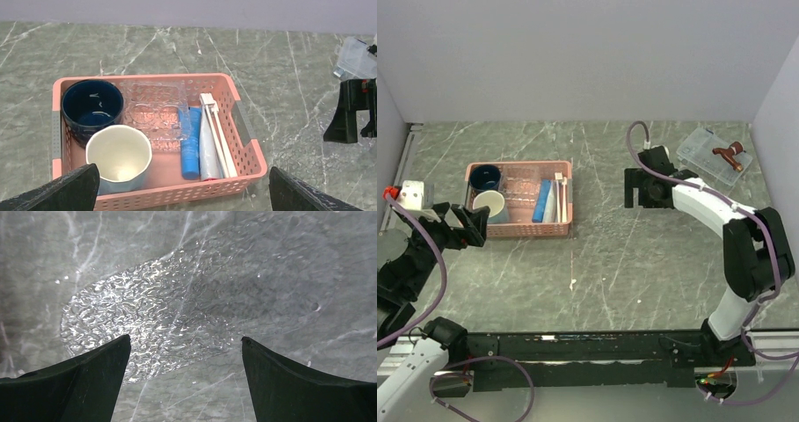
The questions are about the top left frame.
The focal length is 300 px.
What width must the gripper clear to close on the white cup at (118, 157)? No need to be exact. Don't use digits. Eighty millimetres
